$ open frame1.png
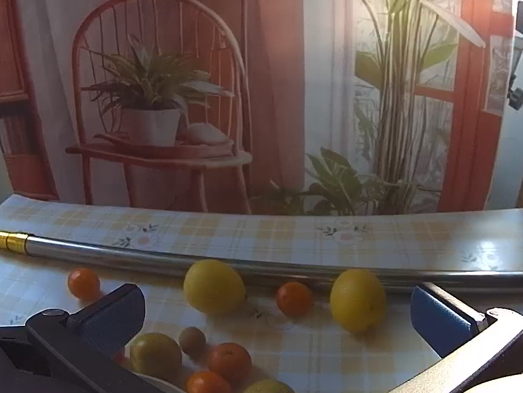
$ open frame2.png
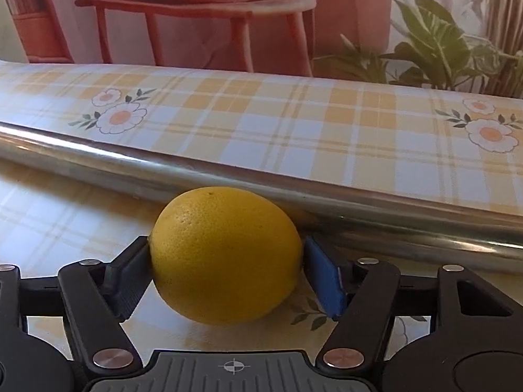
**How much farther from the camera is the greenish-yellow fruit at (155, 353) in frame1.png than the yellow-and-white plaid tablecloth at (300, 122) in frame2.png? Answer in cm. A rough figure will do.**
6

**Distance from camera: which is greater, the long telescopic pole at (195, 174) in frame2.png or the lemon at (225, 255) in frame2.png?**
long telescopic pole

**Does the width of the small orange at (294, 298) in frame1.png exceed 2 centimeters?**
Yes

